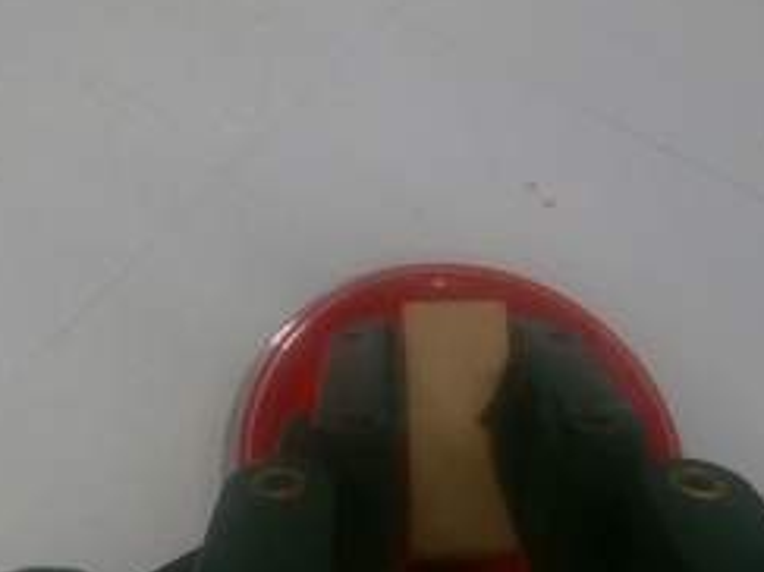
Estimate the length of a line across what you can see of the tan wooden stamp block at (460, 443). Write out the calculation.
Real span ≈ 3.5 cm
Edges: (458, 302), (462, 560)
Apparent span = √((462 - 458)² + (560 - 302)²) = 258 px
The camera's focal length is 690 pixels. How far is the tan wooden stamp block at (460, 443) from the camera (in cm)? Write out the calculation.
Distance = focal length × real span / apparent span = 690 × 3.5 / 258 = 9.4 cm
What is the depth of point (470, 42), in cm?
18.6
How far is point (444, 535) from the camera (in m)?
0.087
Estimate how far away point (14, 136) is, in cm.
15.8
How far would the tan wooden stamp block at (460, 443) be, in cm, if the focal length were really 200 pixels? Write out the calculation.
Distance = focal length × real span / apparent span = 200 × 3.5 / 258 = 2.7 cm
